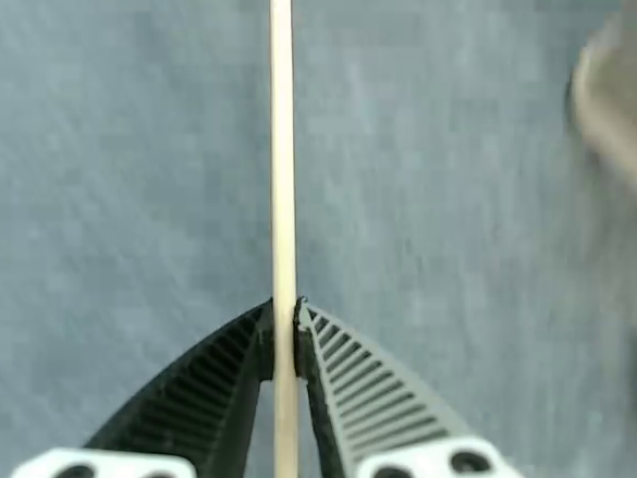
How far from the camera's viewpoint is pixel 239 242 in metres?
0.151

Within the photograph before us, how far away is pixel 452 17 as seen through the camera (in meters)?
0.151

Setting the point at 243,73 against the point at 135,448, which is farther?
the point at 243,73

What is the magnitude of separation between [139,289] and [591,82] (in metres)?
0.148

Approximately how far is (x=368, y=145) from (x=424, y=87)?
2.4 cm

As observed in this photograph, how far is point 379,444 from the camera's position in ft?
0.268

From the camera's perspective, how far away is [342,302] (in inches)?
5.72

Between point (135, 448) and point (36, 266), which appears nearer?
point (135, 448)

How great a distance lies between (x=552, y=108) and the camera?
0.144 m

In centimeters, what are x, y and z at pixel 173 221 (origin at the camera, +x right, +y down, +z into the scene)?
(-4.6, -0.6, 15.5)

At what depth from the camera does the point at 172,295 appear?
0.152m

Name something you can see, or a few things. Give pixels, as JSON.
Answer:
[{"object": "held chopstick", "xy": [281, 141]}]

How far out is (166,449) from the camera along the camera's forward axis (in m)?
0.081

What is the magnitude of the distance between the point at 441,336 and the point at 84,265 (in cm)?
11.3

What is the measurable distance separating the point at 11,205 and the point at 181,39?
0.079 metres

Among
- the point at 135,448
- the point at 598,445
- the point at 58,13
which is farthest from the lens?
the point at 58,13

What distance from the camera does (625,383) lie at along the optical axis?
0.134m

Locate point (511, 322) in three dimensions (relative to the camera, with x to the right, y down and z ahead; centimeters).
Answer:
(5.4, 2.3, 13.9)
